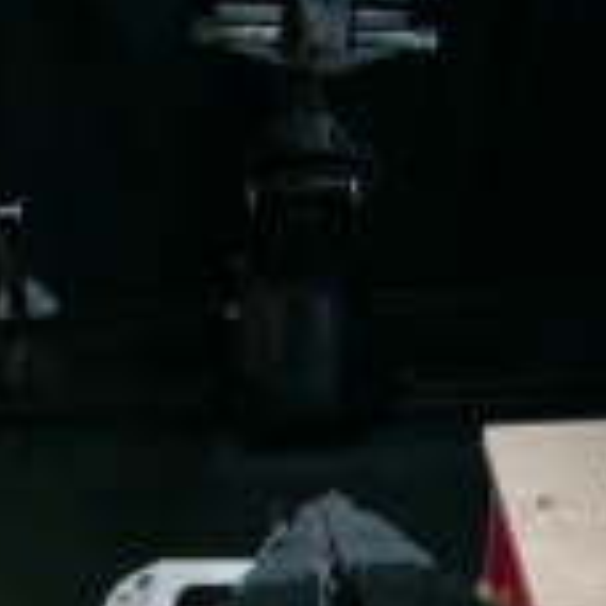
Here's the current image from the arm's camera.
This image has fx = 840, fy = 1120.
What's the range from the camera to pixel (550, 571)?
a: 29.0 cm
b: 62.1 cm
c: 42.4 cm
d: 19.8 cm
c: 42.4 cm

Assess if pixel (172, 45) is at a larger distance from the camera than pixel (449, 518).
a: No
b: Yes
b: Yes

Is pixel (167, 295) farther from the camera than pixel (582, 396), or is it the other way around?
a: pixel (167, 295)
b: pixel (582, 396)
a: pixel (167, 295)

Pixel (29, 528) or pixel (135, 114): which one is farther away from the camera?
a: pixel (135, 114)
b: pixel (29, 528)
a: pixel (135, 114)

